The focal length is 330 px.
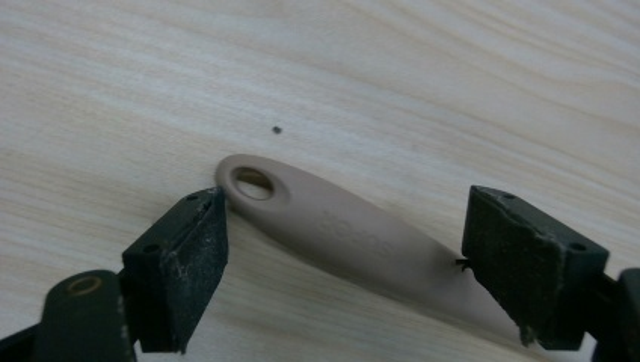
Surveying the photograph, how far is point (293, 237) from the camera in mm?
105

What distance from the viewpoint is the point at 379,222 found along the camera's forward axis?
0.091m

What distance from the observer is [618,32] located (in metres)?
0.147

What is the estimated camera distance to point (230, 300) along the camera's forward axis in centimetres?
10.8

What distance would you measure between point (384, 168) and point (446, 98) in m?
0.038

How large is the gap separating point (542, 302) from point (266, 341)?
0.083 m

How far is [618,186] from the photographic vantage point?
144mm

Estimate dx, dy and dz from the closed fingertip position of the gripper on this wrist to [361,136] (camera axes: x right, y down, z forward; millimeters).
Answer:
(6, -24, 6)

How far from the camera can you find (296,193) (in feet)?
0.340

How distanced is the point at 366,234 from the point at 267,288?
42 mm

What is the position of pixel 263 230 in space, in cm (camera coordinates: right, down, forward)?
(-1.9, 1.6, 10.7)

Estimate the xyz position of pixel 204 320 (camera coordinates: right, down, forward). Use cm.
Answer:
(-3.8, 4.6, 10.6)

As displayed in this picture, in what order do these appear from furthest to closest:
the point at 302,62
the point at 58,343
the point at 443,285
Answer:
the point at 302,62 > the point at 443,285 > the point at 58,343

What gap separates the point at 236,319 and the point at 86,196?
6.1 centimetres

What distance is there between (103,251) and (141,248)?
5.3 centimetres

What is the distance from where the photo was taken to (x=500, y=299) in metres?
0.080

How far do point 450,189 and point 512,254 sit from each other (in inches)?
2.11

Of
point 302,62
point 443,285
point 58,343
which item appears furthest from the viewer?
point 302,62

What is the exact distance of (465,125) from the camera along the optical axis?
0.129 meters

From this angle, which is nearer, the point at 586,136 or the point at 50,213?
the point at 50,213

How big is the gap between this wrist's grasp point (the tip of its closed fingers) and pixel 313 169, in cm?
1.7

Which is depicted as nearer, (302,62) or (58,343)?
(58,343)

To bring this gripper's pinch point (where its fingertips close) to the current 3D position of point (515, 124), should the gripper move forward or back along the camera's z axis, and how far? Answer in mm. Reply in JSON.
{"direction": "forward", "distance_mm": 20}

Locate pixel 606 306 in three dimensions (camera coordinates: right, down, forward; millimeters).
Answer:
(53, 24, 61)

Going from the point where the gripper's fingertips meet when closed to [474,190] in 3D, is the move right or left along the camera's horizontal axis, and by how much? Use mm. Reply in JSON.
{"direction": "right", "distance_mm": 33}

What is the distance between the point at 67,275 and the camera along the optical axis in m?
0.099

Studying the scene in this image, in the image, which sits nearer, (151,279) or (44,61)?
(151,279)
